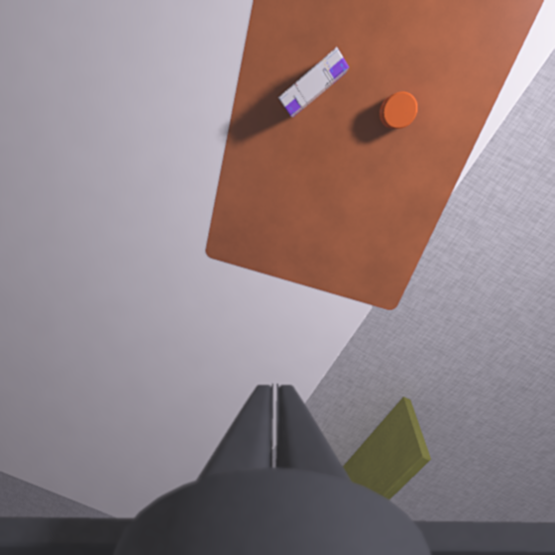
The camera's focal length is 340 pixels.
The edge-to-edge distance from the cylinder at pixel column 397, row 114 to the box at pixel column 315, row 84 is 5.0 cm.
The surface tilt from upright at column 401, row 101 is 90°.
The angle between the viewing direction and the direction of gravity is 24°.
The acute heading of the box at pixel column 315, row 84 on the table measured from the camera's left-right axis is 37°.
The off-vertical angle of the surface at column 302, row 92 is 90°.
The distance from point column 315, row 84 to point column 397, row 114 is 9.1 cm.
